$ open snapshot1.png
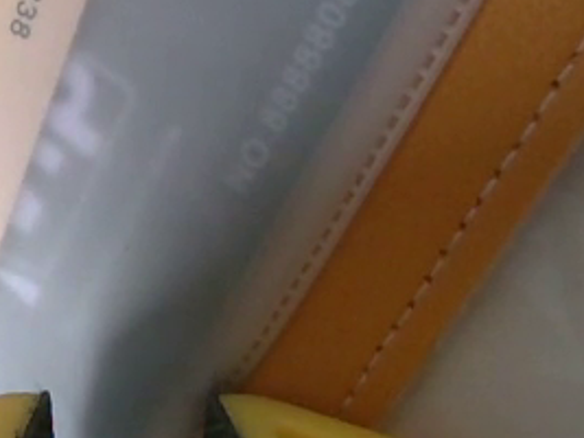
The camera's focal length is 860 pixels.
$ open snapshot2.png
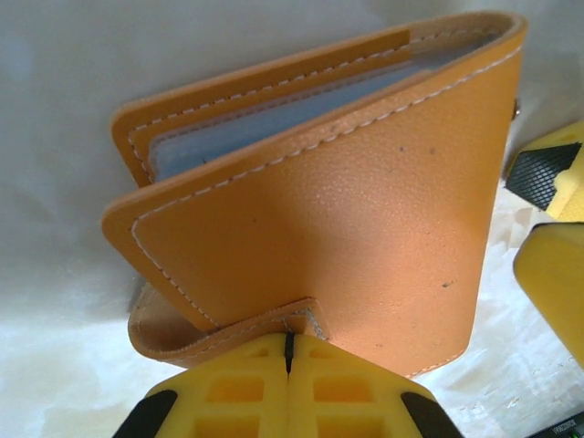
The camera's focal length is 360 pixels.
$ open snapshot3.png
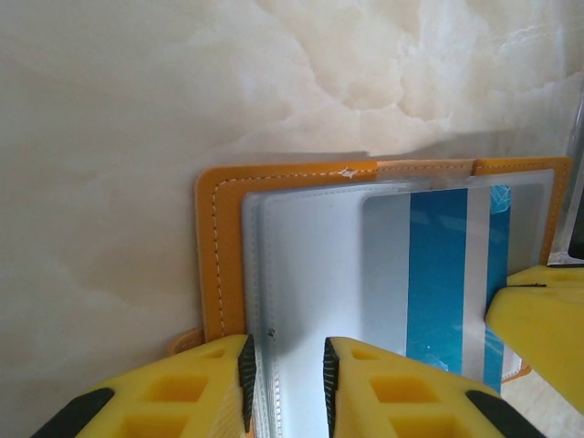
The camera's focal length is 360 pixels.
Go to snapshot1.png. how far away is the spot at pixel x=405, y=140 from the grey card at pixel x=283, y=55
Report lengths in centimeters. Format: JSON {"value_cm": 1.4}
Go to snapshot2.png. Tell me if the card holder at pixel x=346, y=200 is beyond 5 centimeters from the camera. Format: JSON {"value": true}
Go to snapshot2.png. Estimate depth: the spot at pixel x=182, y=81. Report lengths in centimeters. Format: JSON {"value_cm": 6.6}
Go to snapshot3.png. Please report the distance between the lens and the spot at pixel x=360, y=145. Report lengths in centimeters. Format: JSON {"value_cm": 11.1}
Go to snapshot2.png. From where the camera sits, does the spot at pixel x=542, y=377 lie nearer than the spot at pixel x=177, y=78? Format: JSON {"value": false}
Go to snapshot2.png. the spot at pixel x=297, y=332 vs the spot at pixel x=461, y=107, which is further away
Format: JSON {"value": "spot at pixel x=297, y=332"}
